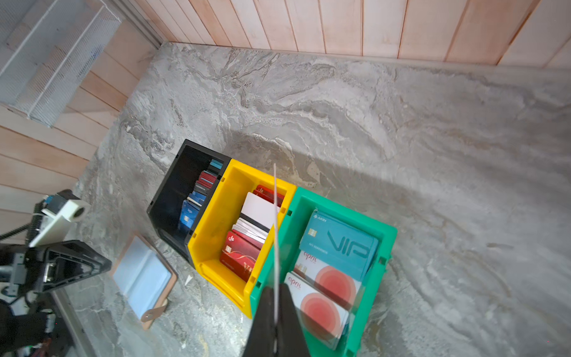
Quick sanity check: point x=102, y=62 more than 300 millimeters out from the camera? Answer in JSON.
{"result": true}
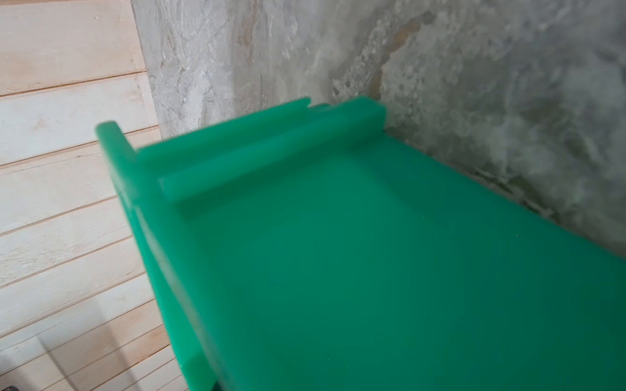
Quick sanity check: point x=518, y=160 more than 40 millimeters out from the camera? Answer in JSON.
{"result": true}
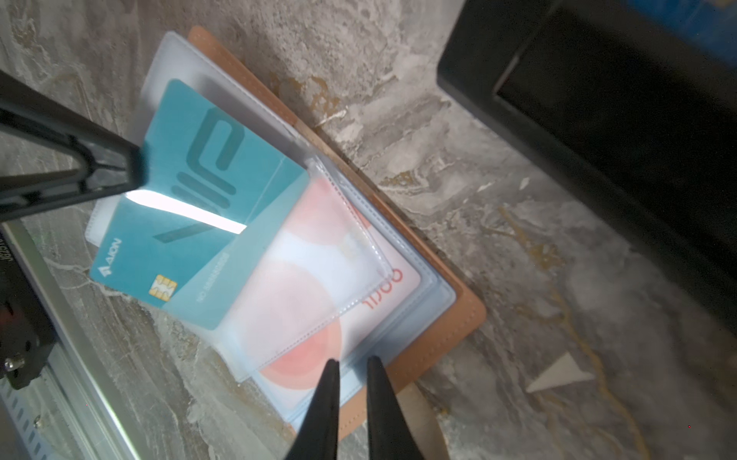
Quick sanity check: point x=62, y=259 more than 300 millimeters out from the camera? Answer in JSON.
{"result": false}
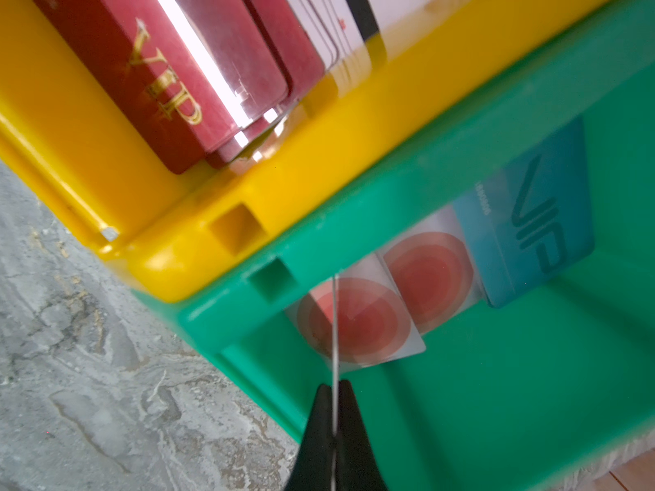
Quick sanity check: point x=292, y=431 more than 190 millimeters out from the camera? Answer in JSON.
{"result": false}
